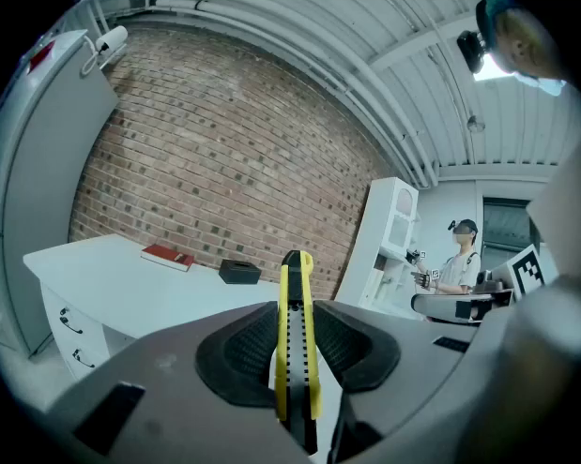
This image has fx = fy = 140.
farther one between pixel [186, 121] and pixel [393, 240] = pixel [393, 240]
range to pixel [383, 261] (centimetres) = 141.1
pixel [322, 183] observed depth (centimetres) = 106.5
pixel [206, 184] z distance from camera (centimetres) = 71.6
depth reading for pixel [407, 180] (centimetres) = 178.8
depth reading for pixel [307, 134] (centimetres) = 95.9
